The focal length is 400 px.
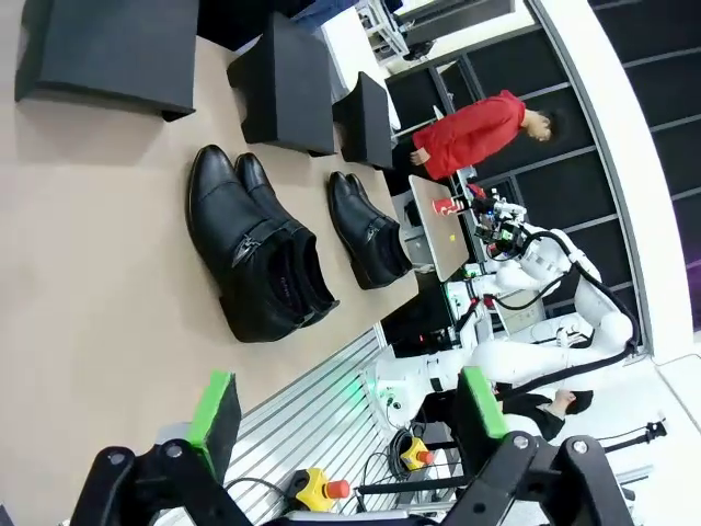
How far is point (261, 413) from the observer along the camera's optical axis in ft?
2.26

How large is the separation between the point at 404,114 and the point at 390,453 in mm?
5154

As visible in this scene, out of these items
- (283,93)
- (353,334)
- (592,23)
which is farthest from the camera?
(592,23)

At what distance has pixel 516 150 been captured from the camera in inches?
181.75

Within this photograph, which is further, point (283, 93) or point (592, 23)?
point (592, 23)

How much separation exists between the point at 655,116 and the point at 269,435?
511.0 centimetres

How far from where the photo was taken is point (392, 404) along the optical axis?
1.07m

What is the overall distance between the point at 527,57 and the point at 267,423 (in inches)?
205.79

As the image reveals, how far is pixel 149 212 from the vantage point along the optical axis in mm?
421

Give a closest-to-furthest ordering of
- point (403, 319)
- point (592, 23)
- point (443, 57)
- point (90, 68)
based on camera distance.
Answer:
point (90, 68), point (403, 319), point (592, 23), point (443, 57)

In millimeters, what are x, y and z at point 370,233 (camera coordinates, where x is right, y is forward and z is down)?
(43, 827, -74)

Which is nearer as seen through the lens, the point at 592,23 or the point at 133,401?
the point at 133,401

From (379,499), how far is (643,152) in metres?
4.72

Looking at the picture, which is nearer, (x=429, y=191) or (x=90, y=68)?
(x=90, y=68)

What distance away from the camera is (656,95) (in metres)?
3.37

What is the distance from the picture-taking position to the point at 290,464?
0.71m

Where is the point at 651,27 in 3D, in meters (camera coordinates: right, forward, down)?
(3.674, 3.149, -2.944)

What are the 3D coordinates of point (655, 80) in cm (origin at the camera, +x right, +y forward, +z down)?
(363.3, 332.0, -224.4)

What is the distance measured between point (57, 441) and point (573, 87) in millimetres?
5338

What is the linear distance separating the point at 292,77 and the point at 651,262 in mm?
4845

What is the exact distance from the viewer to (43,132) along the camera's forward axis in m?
0.30

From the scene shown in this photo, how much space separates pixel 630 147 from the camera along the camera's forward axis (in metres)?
3.68

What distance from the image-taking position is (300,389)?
31.91 inches
